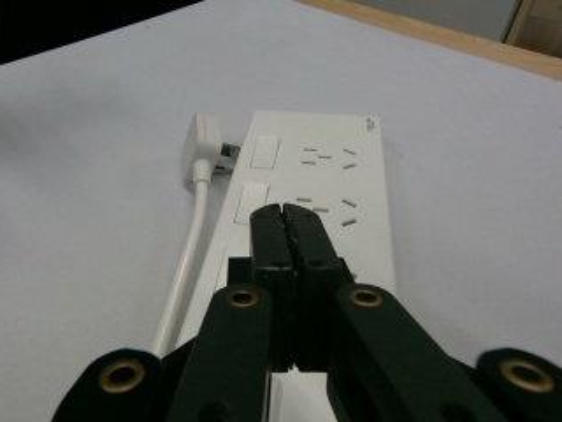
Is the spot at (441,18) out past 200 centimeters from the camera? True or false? false
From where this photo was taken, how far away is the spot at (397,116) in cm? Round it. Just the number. 30
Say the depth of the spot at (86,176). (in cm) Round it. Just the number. 25
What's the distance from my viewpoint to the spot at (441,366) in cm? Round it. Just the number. 6
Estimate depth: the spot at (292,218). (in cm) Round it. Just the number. 10
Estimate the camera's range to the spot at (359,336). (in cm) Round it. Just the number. 6
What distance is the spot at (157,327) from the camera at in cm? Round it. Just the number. 18
